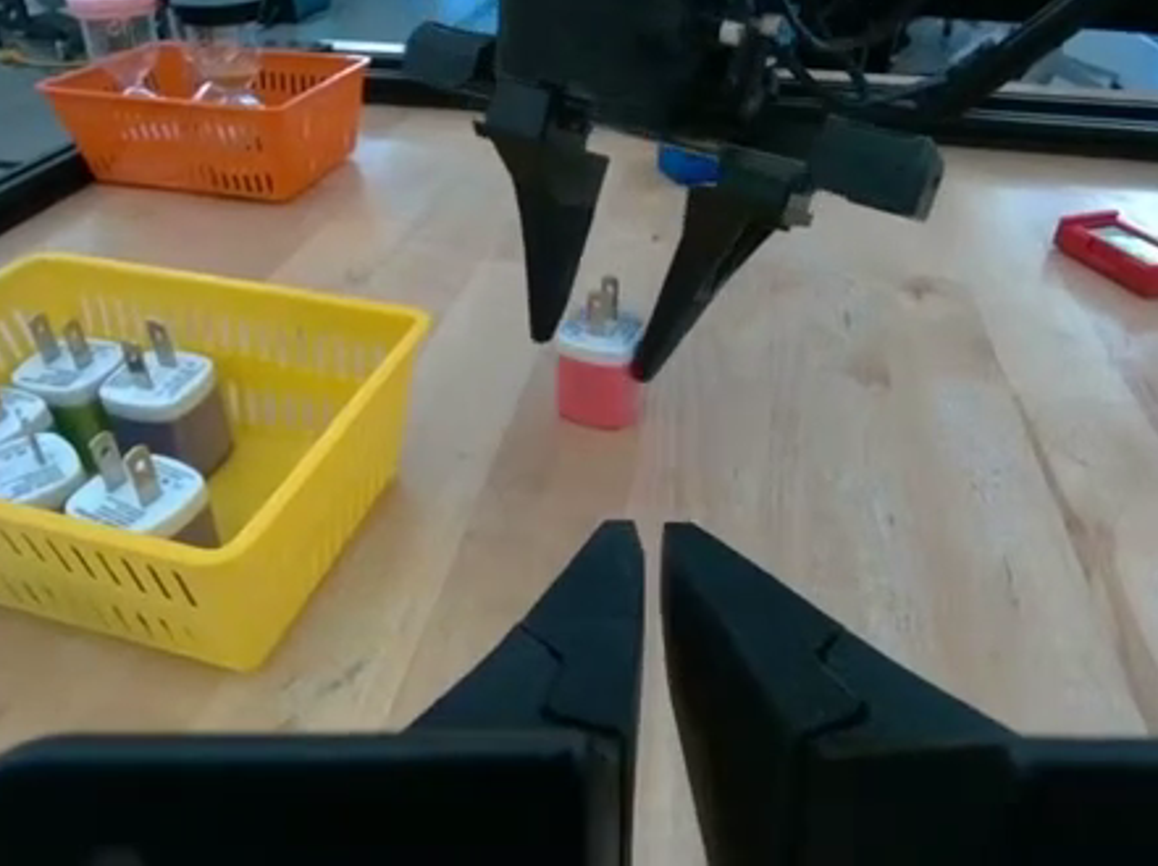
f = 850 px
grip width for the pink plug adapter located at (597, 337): 1.1 in
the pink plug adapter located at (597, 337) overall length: 2.0 in
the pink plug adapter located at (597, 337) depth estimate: 11.8 in
